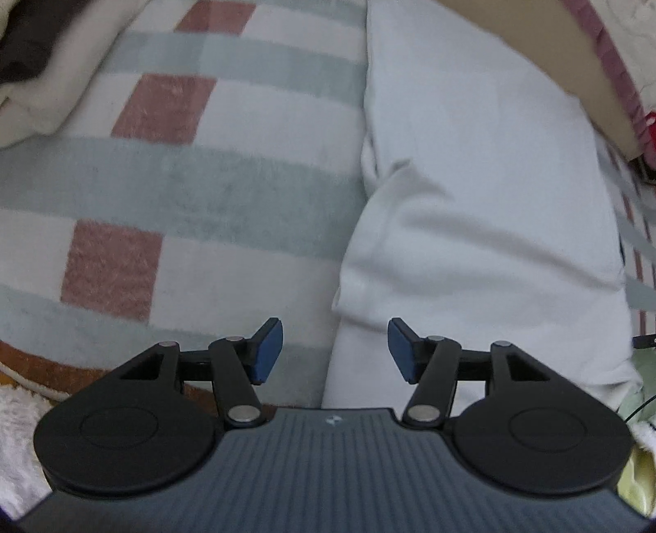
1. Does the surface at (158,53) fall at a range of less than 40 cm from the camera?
yes
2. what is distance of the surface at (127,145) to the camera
17.2 cm
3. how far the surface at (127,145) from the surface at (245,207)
10.6 cm
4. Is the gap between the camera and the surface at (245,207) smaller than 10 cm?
no
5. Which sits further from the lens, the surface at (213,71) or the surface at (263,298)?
the surface at (213,71)
